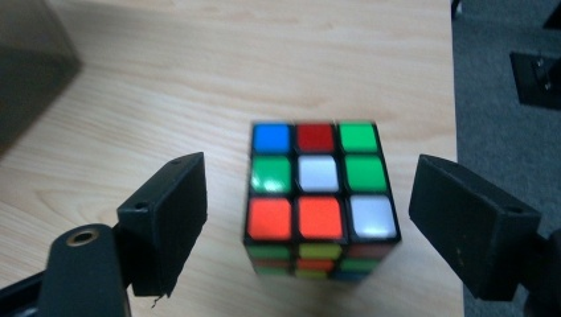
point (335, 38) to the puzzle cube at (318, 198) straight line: 7.8 inches.
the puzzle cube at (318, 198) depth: 4.2 inches.
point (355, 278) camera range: 5.5 inches.
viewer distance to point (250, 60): 9.6 inches.
